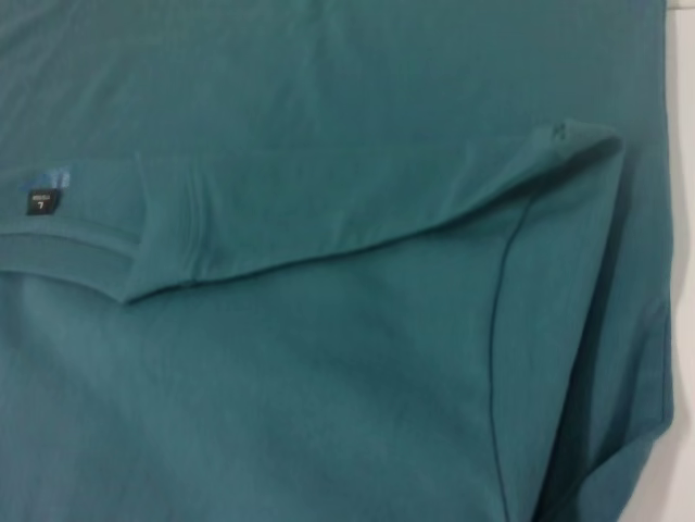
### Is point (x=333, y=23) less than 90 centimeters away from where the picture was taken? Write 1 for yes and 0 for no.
1

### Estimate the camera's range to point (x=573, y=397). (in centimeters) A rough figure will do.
Approximately 22 centimeters.

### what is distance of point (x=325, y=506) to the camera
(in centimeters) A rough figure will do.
Approximately 23 centimeters.

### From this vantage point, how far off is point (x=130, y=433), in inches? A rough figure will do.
Approximately 10 inches.

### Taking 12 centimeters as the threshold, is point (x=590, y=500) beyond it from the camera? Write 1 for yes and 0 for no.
1

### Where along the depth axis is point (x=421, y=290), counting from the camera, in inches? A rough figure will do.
Approximately 10 inches.

